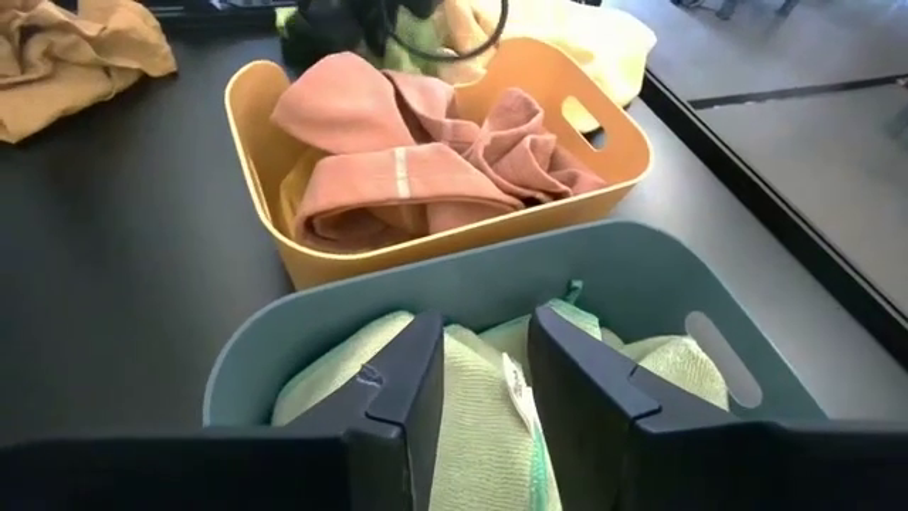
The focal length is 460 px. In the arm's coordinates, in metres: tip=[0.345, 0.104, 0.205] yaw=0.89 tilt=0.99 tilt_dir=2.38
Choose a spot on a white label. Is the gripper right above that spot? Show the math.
White label: at (518, 405)
Where the gripper would land: (425, 494)
Gap right in the picture ≈ 0.035 m
Gap up in the picture ≈ 0.022 m
Picture right, in the arm's axes = (cos(yaw), sin(yaw)) = (cos(0.89), sin(0.89)) = (0.629, 0.777)
Picture up, in the arm's axes = (-sin(yaw), cos(yaw)) = (-0.777, 0.629)
Move = gap right × picture right + gap up × picture up = 0.035 × (0.629, 0.777) + 0.022 × (-0.777, 0.629) = (0.005, 0.041) m
Target = tip + move = (0.345, 0.104) + (0.005, 0.041) = (0.350, 0.145) m
Distance to move = √(0.005² + 0.041²) = 0.041 m
Lined up (within 0.02 m)? 0.041 ≥ 0.02, so no
